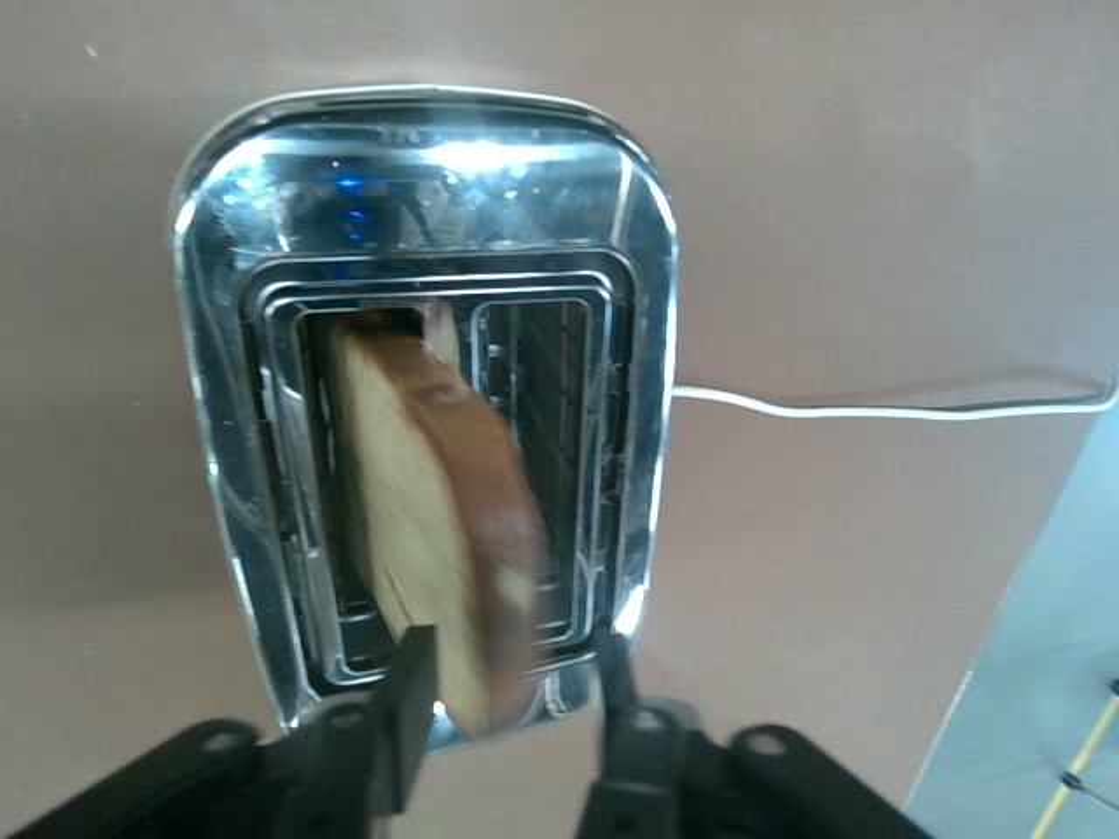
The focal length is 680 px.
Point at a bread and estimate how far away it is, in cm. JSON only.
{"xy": [444, 525], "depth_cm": 16.8}
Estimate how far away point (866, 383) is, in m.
0.497
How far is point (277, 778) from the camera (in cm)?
10.9
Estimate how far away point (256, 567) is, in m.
0.227
